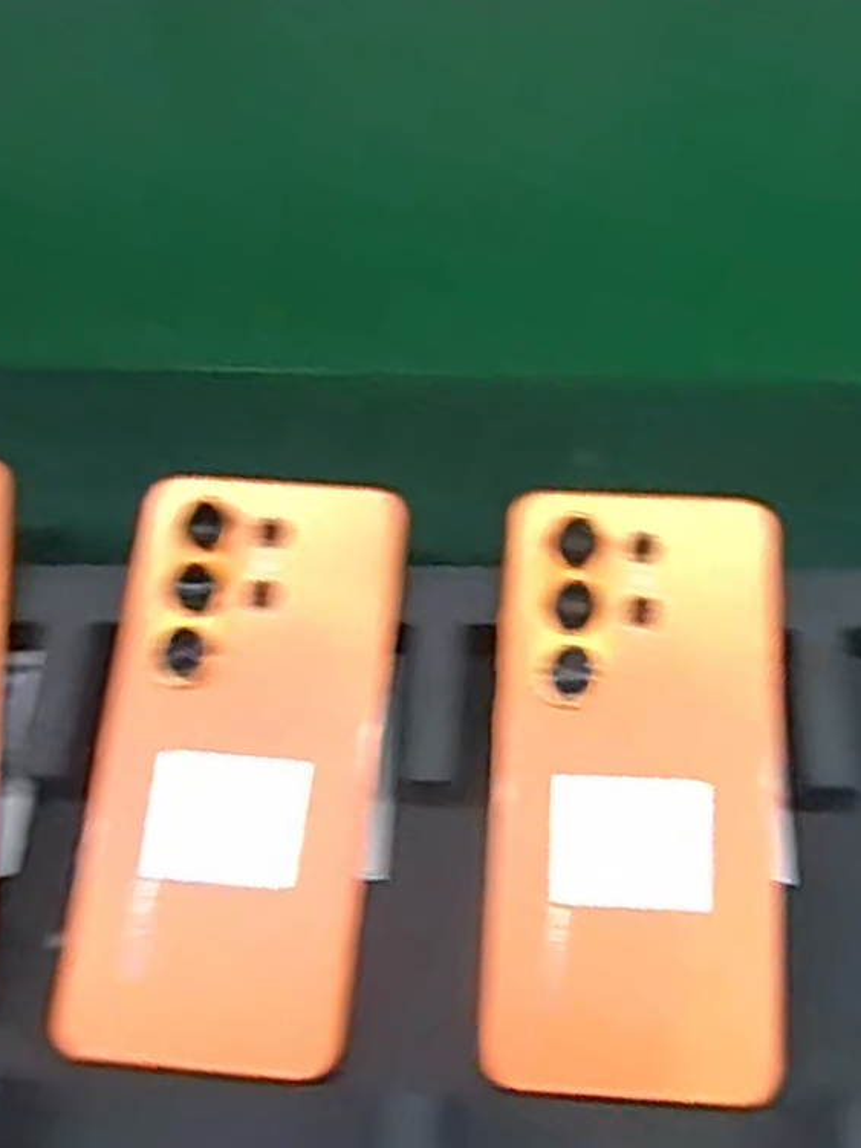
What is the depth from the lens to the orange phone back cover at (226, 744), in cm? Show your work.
Opposite edges: (278, 482), (188, 1073)
Actual size across the line of sight ≈ 17.2 cm
Size in the image = √((278 - 188)² + (1073 - 482)²) = 598 px
Focal length ≈ 1150 px
Depth = focal length × actual size / size in the image = 1150 × 17.2 / 598 = 33.1 cm
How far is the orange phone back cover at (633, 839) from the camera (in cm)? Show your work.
Opposite edges: (660, 497), (636, 1104)
Actual size across the line of sight ≈ 17.3 cm
Size in the image = √((660 - 636)² + (1104 - 497)²) = 607 px
Depth = focal length × actual size / size in the image = 1150 × 17.3 / 607 = 32.8 cm
